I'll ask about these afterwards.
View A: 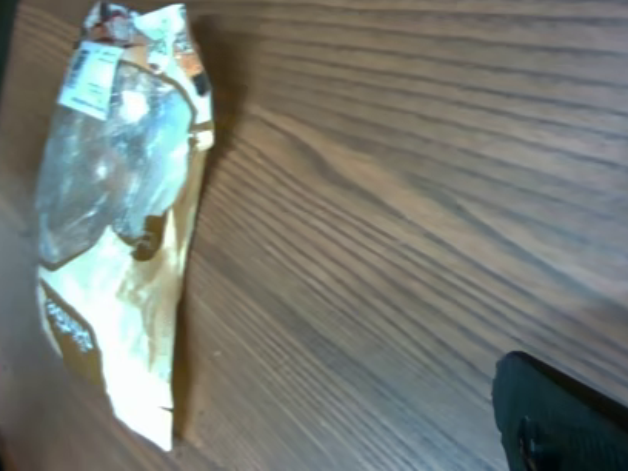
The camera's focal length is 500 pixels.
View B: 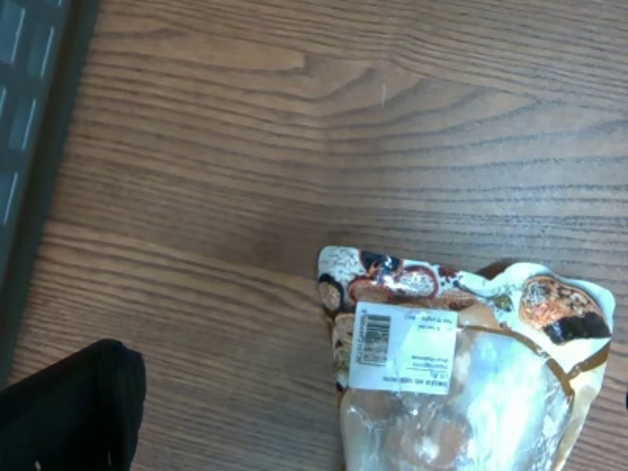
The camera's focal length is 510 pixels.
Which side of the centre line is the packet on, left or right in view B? right
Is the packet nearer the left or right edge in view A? left
